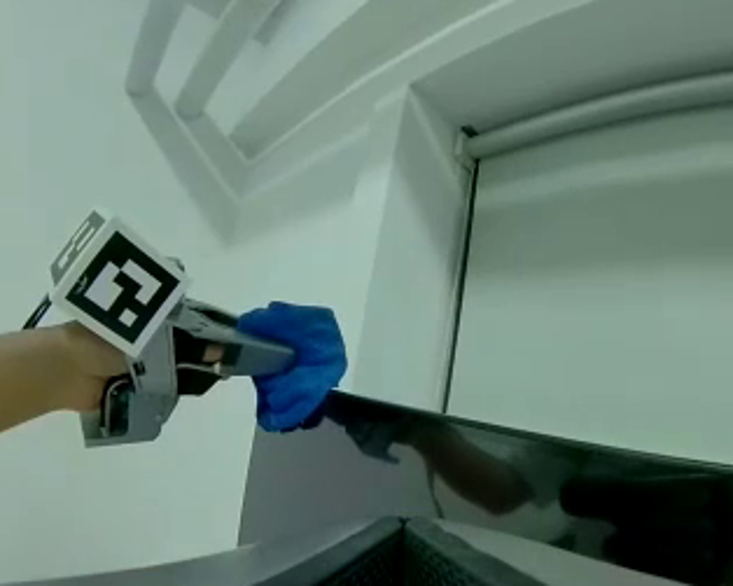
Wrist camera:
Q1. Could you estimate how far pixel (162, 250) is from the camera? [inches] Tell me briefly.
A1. Measured from the camera, pixel (162, 250) is 43.2 in away.

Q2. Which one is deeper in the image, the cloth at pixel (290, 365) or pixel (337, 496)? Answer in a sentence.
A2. Ranking pixel (337, 496) and the cloth at pixel (290, 365) by depth, the farther comes out as the cloth at pixel (290, 365).

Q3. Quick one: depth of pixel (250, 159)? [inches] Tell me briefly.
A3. Pixel (250, 159) is at a depth of 52.6 in.

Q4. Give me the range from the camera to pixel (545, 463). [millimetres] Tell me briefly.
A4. In camera coordinates, pixel (545, 463) has a depth of 132 mm.

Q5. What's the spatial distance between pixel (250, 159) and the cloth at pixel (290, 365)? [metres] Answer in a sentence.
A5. The segment joining pixel (250, 159) and the cloth at pixel (290, 365) has a length of 1.237 m.

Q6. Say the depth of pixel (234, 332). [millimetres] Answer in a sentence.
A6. The estimated depth of pixel (234, 332) from the camera is 282 mm.

